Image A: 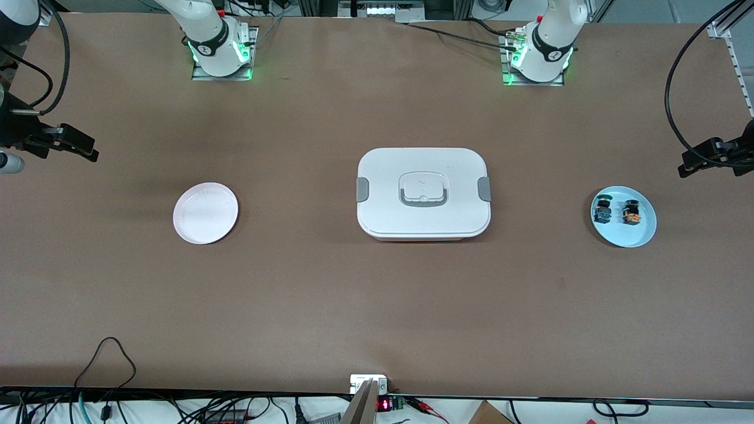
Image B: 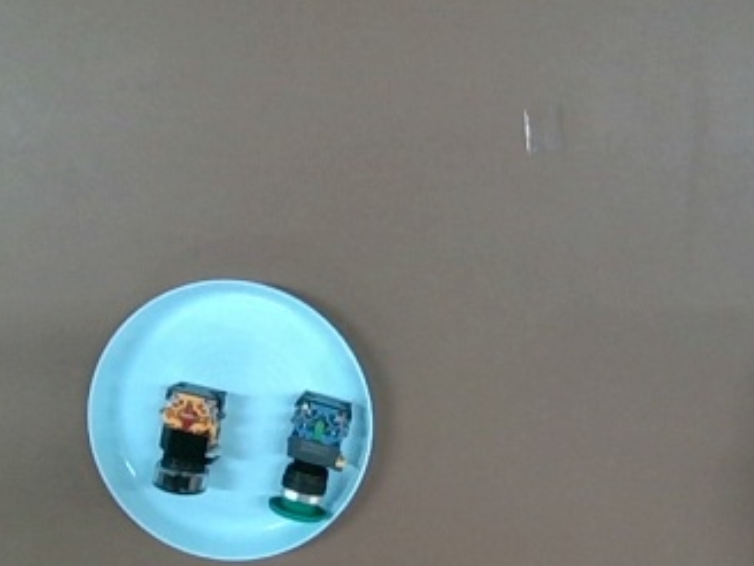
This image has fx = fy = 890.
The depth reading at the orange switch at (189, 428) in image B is 56cm.
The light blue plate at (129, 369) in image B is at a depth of 58cm.
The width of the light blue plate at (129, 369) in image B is 19cm.
